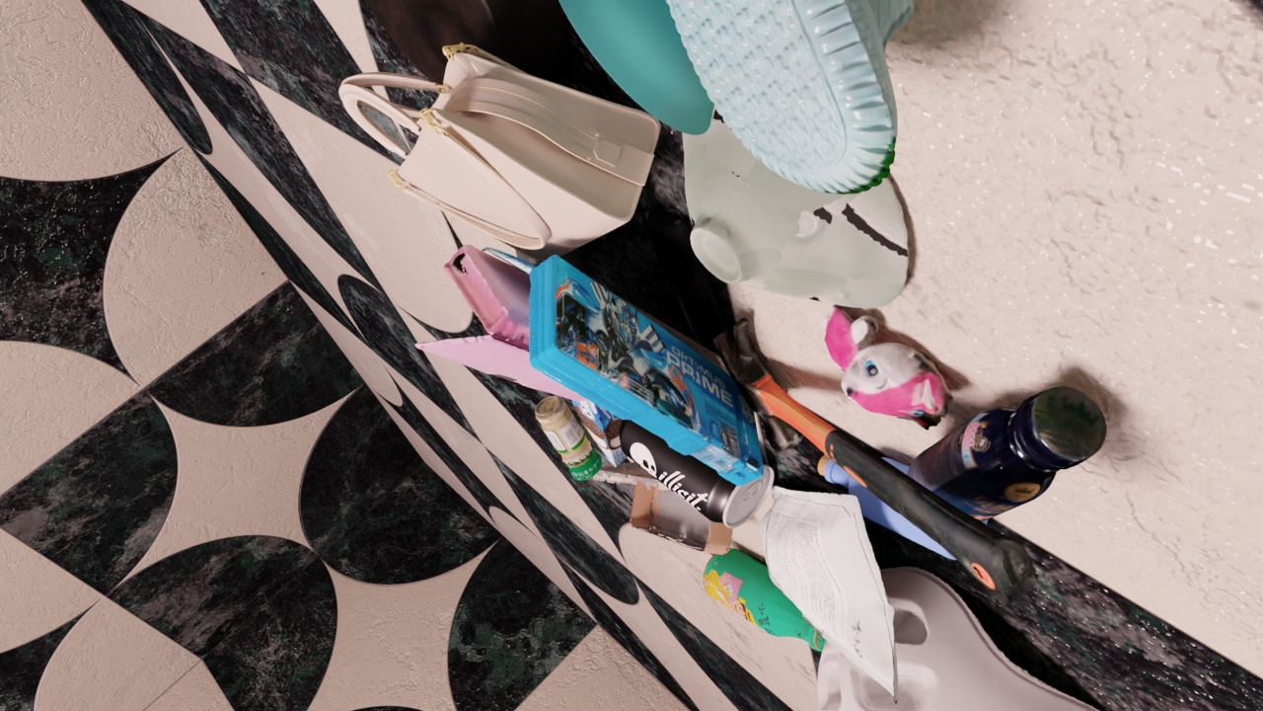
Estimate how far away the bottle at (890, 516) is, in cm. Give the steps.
Endpoints: (821, 458), (954, 559)
Physical size ≈ 12.2 cm
Size in pixels = √((954 − 821)² + (559 − 458)²) = 167 px
Focal length ≈ 910 px
Distance = focal length × physical size / size in pixels = 910 × 12.2 / 167 = 66.5 cm
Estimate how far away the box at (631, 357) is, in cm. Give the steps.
Endpoints: (529, 301), (763, 455)
Physical size ≈ 22.3 cm
Size in pixels = √((763 − 529)² + (455 − 301)²) = 280 px
Distance = focal length × physical size / size in pixels = 910 × 22.3 / 280 = 72.5 cm
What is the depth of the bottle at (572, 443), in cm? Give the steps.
Endpoints: (543, 398), (594, 477)
Physical size ≈ 10.9 cm
Size in pixels = √((594 − 543)² + (477 − 398)²) = 94 px
Distance = focal length × physical size / size in pixels = 910 × 10.9 / 94 = 105.5 cm
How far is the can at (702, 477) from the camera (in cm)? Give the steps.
Endpoints: (618, 434), (771, 486)
Physical size ≈ 15.9 cm
Size in pixels = √((771 − 618)² + (486 − 434)²) = 162 px
Distance = focal length × physical size / size in pixels = 910 × 15.9 / 162 = 89.3 cm
